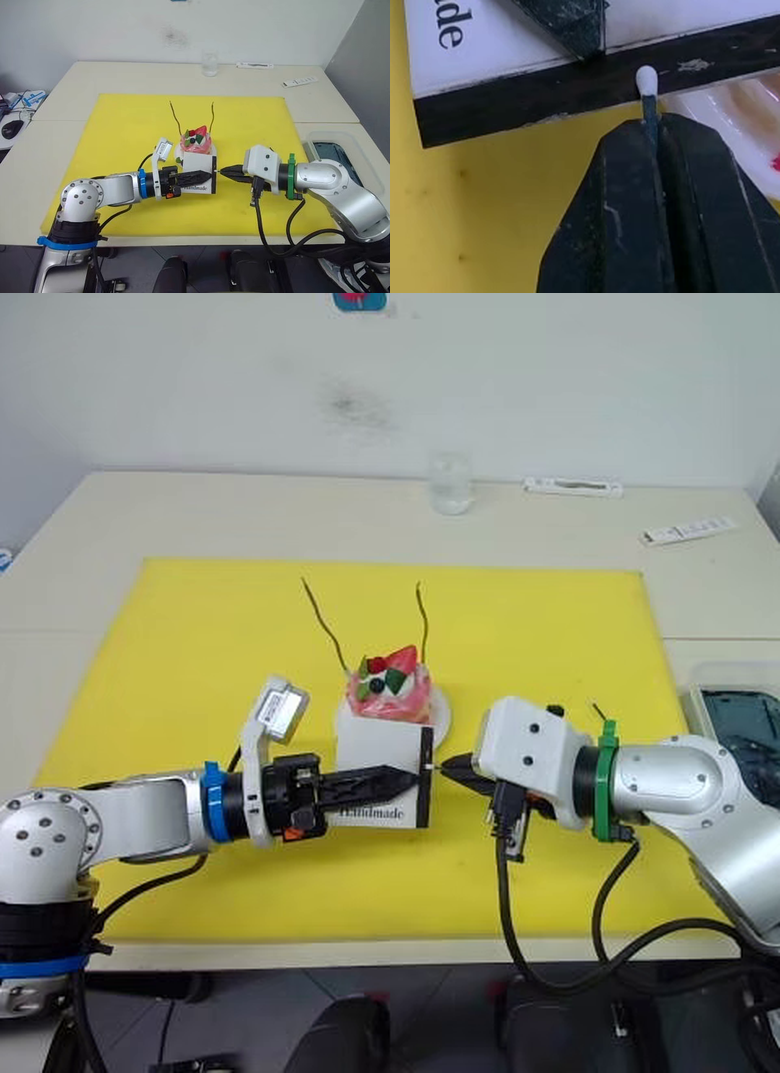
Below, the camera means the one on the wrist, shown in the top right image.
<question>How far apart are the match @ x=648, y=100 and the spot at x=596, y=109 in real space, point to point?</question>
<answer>Approximately 0.5 in.</answer>
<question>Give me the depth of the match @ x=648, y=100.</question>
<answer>Roughly 4.1 in.</answer>
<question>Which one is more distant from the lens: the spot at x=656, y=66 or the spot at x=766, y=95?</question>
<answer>the spot at x=766, y=95</answer>
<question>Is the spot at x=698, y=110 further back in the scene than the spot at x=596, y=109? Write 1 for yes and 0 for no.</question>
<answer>1</answer>
